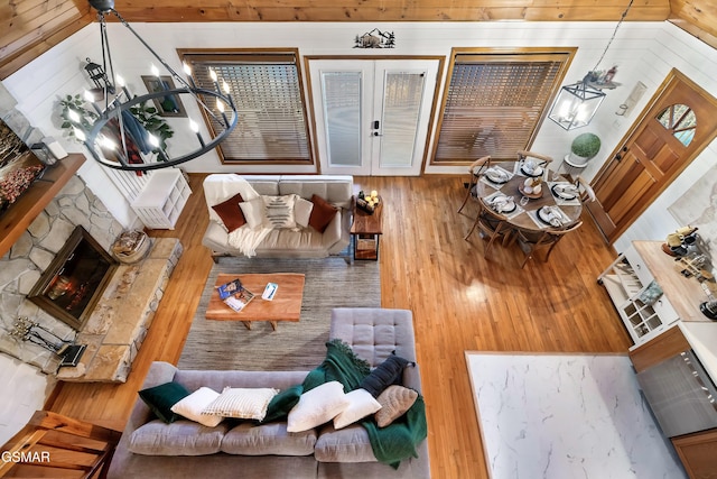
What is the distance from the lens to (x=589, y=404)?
321cm

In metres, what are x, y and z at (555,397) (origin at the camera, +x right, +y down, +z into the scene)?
(1.88, 1.51, 3.24)

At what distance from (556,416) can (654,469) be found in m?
0.79

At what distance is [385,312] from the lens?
3.24 m

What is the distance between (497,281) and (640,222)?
178 cm

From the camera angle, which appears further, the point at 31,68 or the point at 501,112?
the point at 501,112

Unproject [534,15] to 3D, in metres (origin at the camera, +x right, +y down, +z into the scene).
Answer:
(1.90, -2.41, 3.66)

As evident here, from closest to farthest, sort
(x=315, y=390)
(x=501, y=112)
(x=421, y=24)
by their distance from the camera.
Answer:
(x=315, y=390)
(x=421, y=24)
(x=501, y=112)

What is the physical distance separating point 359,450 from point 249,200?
9.71 ft

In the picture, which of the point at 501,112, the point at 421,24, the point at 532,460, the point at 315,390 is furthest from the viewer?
the point at 501,112

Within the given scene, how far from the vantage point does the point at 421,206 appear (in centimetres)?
497

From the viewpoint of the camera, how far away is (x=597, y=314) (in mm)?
3822

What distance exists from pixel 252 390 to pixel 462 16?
13.7 feet

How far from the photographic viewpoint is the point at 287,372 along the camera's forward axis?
289cm

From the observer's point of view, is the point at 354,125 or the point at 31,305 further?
the point at 354,125

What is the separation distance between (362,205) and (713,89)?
11.9 feet

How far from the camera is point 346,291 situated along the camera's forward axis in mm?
4000

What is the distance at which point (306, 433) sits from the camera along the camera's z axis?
7.53 feet

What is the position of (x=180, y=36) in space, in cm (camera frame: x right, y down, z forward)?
(-202, -231, 387)

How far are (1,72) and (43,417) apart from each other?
277 centimetres

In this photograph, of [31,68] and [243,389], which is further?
[31,68]

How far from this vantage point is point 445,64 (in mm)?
4086

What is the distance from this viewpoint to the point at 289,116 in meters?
4.71
